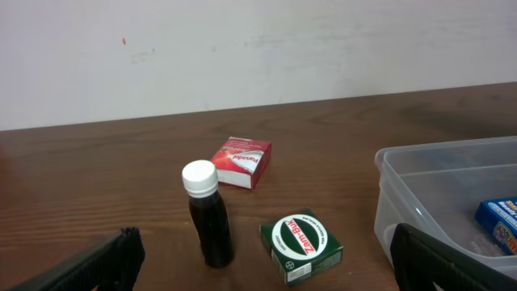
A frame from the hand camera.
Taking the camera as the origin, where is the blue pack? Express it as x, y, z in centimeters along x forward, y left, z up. 26.1, -23.7, -6.8
